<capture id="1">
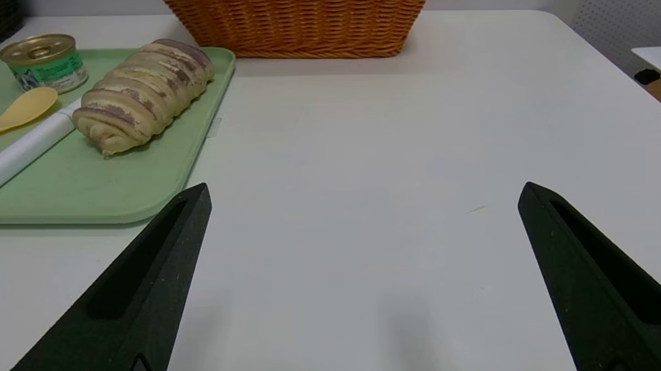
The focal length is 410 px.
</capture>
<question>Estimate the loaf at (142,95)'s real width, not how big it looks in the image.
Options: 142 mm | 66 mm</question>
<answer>66 mm</answer>
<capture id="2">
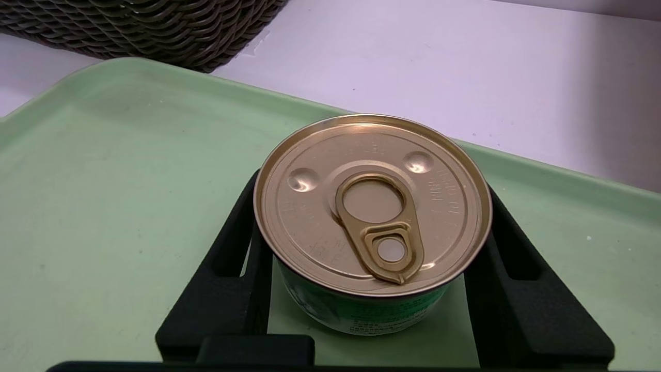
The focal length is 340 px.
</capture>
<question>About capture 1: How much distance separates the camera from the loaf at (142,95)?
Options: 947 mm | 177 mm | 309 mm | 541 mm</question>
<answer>309 mm</answer>
